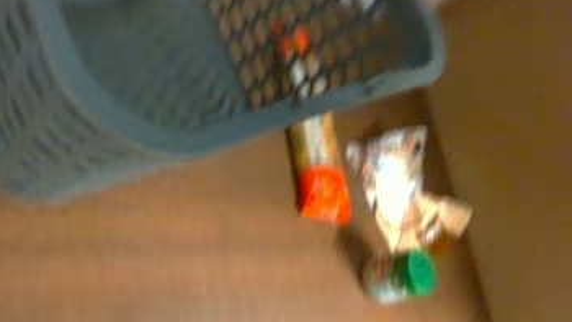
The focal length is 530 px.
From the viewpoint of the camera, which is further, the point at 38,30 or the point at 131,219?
the point at 131,219

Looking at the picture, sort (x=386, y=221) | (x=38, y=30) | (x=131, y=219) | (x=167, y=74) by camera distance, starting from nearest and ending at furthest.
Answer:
(x=38, y=30)
(x=131, y=219)
(x=167, y=74)
(x=386, y=221)

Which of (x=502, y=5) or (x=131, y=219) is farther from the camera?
(x=502, y=5)

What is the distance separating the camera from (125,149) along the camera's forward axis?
0.299 m

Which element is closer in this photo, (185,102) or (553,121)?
(185,102)

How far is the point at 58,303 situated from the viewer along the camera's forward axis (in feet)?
1.551

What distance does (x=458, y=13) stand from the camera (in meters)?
1.153

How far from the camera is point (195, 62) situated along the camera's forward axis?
675mm

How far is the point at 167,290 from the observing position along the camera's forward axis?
1.849ft

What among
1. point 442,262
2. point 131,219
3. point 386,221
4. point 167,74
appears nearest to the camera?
point 131,219

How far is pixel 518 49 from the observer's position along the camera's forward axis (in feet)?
3.481

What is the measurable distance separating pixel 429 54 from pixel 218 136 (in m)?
0.314

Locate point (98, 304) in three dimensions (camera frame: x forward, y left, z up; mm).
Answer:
(502, 187, -144)

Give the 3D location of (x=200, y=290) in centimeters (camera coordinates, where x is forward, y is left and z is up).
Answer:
(59.4, 9.9, -14.8)

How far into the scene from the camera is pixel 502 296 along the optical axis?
1029 mm

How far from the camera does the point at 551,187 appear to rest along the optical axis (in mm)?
997

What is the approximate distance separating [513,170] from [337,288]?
1.545 feet

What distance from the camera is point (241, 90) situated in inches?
28.07

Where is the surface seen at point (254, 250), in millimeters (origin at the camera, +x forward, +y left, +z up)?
(673, 42, -115)

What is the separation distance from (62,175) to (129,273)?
0.199 meters

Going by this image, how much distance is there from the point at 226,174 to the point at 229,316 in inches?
7.17

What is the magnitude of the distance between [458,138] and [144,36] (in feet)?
2.339

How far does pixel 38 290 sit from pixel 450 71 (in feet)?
3.058
